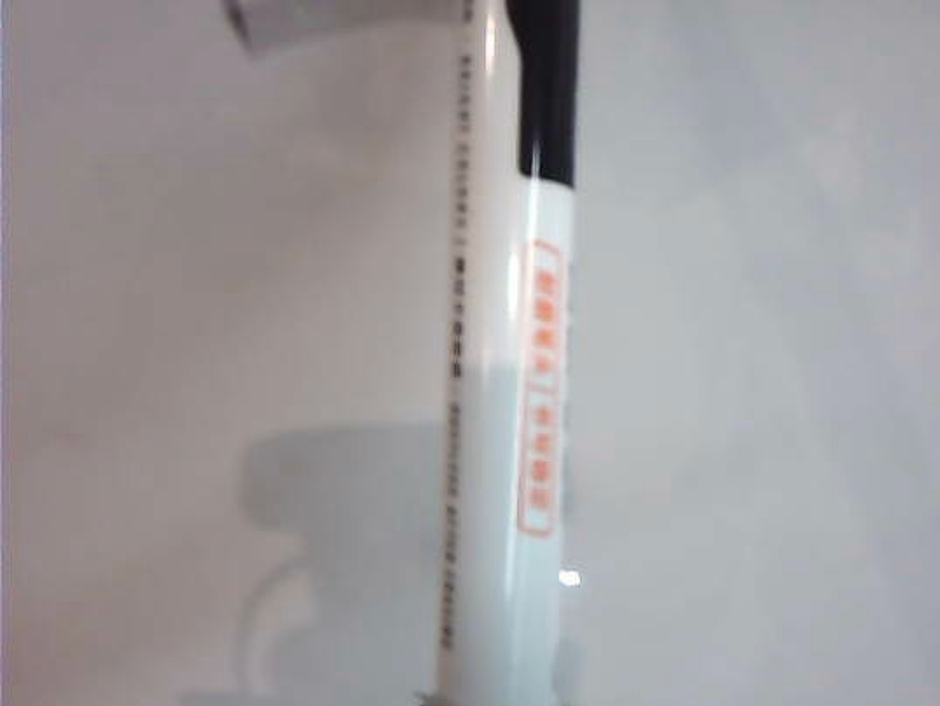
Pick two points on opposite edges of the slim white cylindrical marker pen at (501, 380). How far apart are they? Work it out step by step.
Real span ≈ 1.3 cm
Edges: (452, 379), (565, 383)
Span in pixels = √((565 − 452)² + (383 − 379)²) = 113 px
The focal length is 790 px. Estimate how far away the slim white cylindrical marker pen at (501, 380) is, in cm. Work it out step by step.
Distance from the camera = focal length × real span / span in pixels = 790 × 1.3 / 113 = 9.1 cm
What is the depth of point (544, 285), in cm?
8.7
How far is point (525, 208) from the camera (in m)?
0.085
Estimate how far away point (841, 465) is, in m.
0.340
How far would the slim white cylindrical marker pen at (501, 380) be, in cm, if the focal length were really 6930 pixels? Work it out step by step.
Distance from the camera = focal length × real span / span in pixels = 6930 × 1.3 / 113 = 79.7 cm
